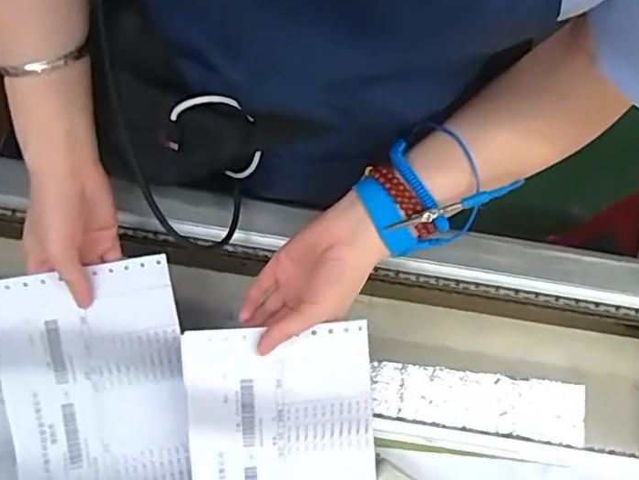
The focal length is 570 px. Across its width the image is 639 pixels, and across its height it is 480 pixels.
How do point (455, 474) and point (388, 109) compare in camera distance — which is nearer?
point (388, 109)

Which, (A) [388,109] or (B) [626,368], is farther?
(B) [626,368]

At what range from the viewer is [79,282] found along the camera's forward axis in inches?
17.51

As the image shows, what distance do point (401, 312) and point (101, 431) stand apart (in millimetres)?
328

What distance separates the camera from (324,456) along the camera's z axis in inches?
16.71

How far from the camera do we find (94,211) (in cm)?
44.9

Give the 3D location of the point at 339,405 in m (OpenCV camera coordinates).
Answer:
(0.016, 0.129, 0.427)

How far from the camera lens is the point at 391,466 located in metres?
0.443

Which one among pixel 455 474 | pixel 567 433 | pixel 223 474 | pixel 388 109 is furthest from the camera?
pixel 567 433

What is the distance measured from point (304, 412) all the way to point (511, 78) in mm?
276

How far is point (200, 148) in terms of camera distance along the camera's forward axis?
1.510ft

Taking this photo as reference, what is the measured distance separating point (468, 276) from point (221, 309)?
0.879 ft

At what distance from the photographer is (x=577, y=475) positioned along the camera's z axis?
0.454 m

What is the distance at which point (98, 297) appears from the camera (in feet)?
1.522

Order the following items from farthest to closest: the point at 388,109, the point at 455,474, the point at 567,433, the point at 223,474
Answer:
the point at 567,433
the point at 455,474
the point at 223,474
the point at 388,109

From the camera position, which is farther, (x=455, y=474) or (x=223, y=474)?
(x=455, y=474)

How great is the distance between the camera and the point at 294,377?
0.419m

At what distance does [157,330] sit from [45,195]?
0.130 m

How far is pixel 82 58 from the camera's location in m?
0.413

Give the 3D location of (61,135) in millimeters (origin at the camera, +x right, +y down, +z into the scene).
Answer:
(-178, -69, 412)

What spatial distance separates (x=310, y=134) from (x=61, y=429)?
30.2 cm

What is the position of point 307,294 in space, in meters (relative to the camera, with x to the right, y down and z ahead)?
(-0.008, 0.040, 0.402)

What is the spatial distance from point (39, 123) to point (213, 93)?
119 mm
